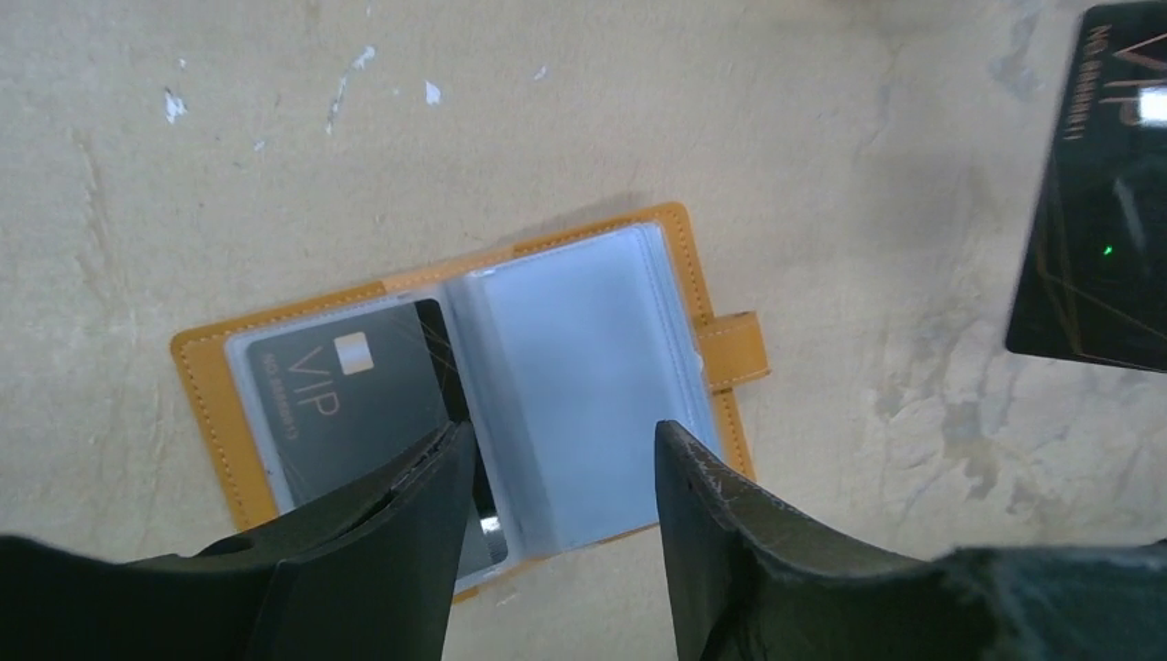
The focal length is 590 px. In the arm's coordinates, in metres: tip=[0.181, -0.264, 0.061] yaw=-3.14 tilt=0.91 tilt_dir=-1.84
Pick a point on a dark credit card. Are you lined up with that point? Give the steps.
Dark credit card: pixel (1091, 288)
Going straight down, the gripper lands at: (527, 421)
Offset right in the picture: about 0.125 m
Offset up in the picture: about 0.038 m
Picture right, in the arm's axes = (cos(yaw), sin(yaw)) = (cos(-3.14), sin(-3.14)) = (-1.000, -0.002)
Picture up, in the arm's axes = (-sin(yaw), cos(yaw)) = (0.002, -1.000)
Move = offset right * picture right + offset up * picture up = 0.125 * (-1.000, -0.002) + 0.038 * (0.002, -1.000) = (-0.125, -0.038) m
Goal = tip + move = (0.181, -0.264) + (-0.125, -0.038) = (0.056, -0.302) m
Distance to move = sqrt((-0.125)^2 + (-0.038)^2) = 0.131 m
Lined up (within 0.02 m)? 0.131 >= 0.02, so no
